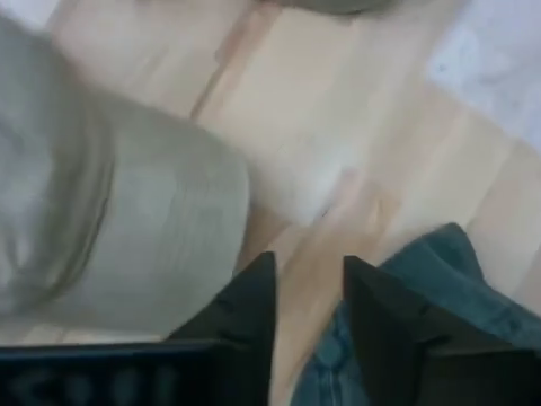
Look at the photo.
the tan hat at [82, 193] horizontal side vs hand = Left
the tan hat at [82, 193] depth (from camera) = 6.8in
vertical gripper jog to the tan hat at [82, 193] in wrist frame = 0.1in up
